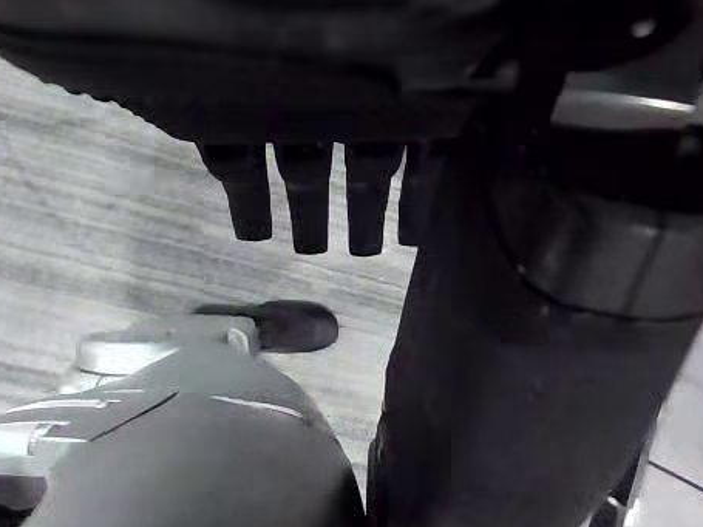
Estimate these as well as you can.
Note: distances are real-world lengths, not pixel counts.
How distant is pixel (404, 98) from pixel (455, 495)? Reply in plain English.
That's roughly 52 millimeters.
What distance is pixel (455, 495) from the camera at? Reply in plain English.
The depth is 60 millimeters.
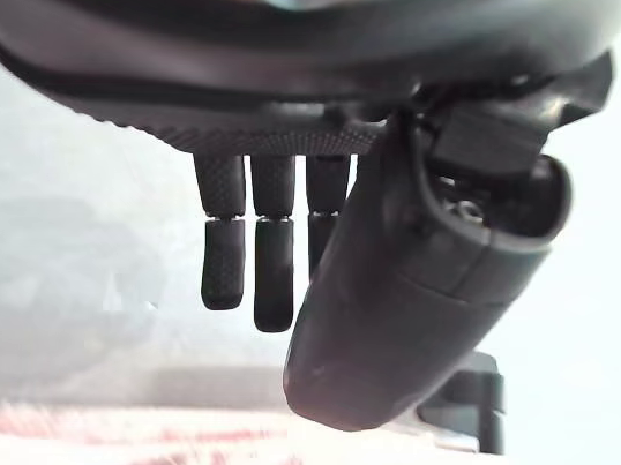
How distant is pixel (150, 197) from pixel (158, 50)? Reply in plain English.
That's roughly 246 millimeters.
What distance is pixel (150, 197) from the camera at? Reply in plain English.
The depth is 270 millimeters.
